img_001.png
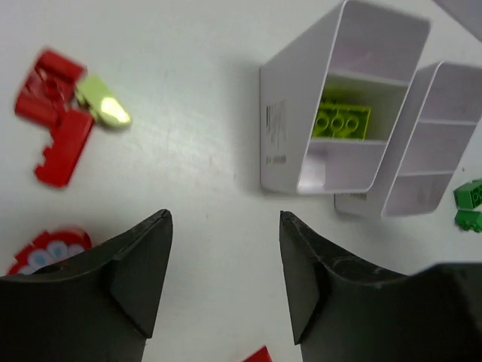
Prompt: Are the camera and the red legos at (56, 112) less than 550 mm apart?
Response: yes

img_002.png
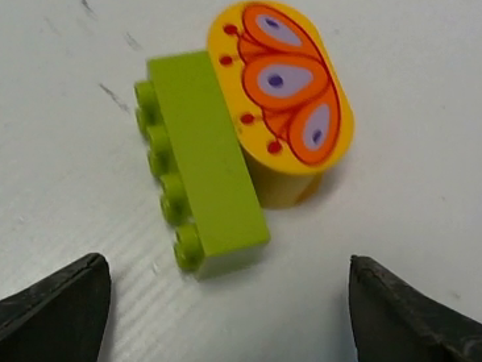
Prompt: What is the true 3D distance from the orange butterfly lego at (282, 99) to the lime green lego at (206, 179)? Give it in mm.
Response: 36 mm

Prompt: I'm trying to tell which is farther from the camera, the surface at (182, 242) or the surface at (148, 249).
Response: the surface at (148, 249)

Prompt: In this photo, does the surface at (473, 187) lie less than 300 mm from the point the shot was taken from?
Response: yes

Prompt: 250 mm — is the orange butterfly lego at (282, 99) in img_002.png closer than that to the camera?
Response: yes

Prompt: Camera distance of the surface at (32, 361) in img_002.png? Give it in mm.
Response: 95 mm

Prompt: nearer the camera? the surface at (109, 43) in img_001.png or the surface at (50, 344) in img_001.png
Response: the surface at (50, 344) in img_001.png

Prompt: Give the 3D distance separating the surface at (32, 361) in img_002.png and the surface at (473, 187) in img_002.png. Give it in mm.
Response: 166 mm

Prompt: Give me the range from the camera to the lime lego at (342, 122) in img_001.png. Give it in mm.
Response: 273 mm

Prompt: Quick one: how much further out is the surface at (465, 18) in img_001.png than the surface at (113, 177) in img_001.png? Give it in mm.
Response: 187 mm

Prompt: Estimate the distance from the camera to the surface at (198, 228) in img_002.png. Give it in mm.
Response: 140 mm

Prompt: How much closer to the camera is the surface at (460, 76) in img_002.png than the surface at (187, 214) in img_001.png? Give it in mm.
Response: 88 mm

